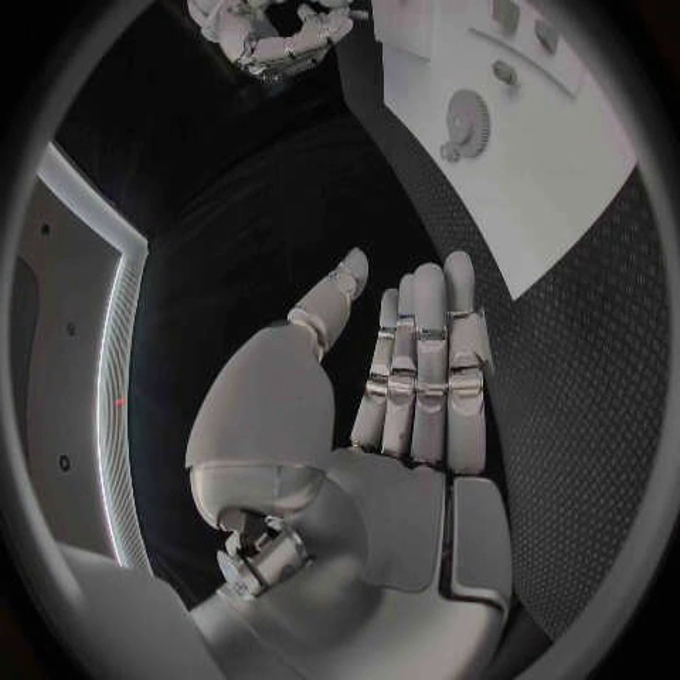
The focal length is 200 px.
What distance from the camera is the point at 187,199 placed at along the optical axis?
105.8 cm

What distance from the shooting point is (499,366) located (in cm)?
21.3

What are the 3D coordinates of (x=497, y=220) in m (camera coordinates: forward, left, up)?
(0.148, -0.165, 0.101)

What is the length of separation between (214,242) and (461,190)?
1138 millimetres

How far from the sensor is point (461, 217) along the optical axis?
0.22 m

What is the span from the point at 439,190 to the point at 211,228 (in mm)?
1216

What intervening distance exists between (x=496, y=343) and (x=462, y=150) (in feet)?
0.65

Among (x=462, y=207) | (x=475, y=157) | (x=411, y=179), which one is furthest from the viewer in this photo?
(x=411, y=179)

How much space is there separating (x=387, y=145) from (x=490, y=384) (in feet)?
1.54

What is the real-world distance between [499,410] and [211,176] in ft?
6.08

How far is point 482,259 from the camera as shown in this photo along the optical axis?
20.0cm

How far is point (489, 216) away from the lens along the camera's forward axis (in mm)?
158

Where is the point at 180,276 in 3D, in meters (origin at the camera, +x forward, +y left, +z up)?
(0.842, 0.935, 0.284)

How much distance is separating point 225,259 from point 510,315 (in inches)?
40.59

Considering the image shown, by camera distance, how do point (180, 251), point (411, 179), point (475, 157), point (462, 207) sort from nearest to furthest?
point (475, 157)
point (462, 207)
point (411, 179)
point (180, 251)

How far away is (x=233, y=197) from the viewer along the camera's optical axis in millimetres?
978

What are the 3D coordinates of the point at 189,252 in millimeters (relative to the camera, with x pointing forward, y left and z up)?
(895, 937, 418)

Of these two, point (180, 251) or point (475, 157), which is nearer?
point (475, 157)

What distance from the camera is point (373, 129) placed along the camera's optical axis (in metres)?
0.40

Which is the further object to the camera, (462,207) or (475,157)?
(462,207)

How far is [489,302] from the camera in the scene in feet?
0.68

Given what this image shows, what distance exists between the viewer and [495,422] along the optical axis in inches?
9.56

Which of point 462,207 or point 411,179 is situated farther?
point 411,179
